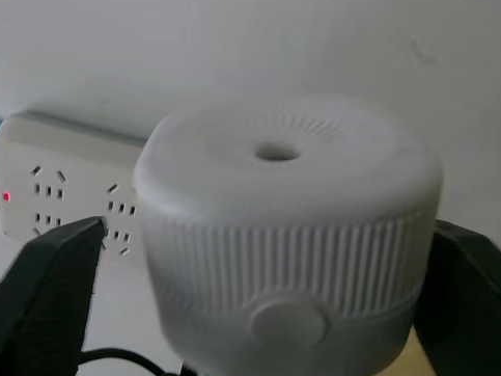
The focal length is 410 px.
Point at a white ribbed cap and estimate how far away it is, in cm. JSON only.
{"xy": [288, 213], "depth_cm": 6.4}
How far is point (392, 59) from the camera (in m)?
0.18
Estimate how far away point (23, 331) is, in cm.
6.1
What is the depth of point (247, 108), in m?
0.09
